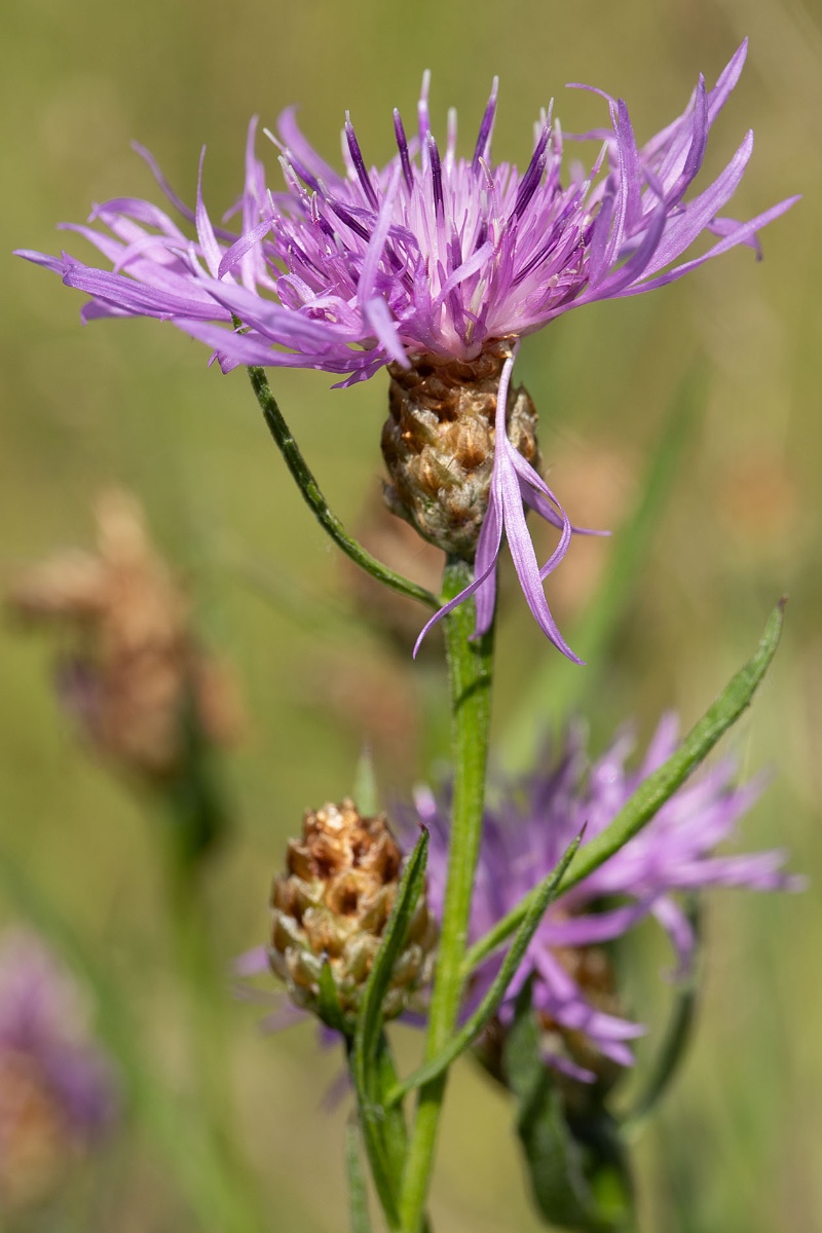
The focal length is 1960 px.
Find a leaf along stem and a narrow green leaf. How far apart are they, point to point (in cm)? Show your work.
Leaf along stem: at (652, 784), depth ≈ 10.7 cm
Narrow green leaf: at (612, 590), depth ≈ 16.2 cm
Difference in the image plane ≈ 1.2 cm
Depth difference = 16.2 − 10.7 = 5.5 cm
Distance = √(difference in the image plane² + depth difference²) = √(1.2² + 5.5²) = 5.6 cm
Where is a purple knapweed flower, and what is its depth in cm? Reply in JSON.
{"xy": [427, 284], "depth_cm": 10.5}
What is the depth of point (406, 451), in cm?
10.9
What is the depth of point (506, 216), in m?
0.11
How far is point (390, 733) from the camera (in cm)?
22.0
